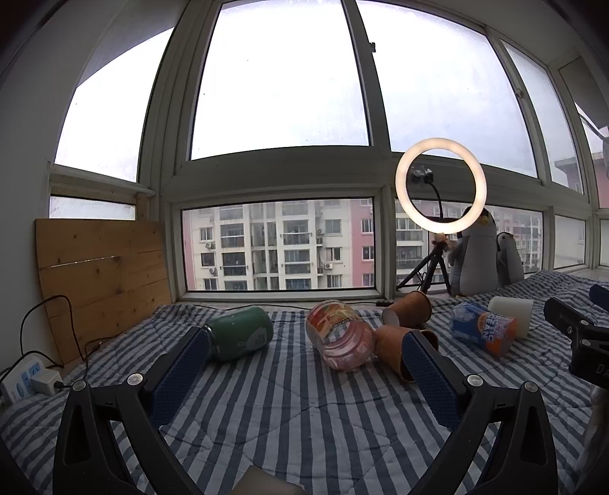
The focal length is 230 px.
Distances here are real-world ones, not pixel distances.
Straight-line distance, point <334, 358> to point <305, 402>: 8 centimeters.
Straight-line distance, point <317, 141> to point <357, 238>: 34 centimeters.
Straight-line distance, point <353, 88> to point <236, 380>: 87 centimeters.
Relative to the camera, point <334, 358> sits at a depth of 30 centimeters.
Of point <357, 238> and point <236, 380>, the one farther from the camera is point <357, 238>.
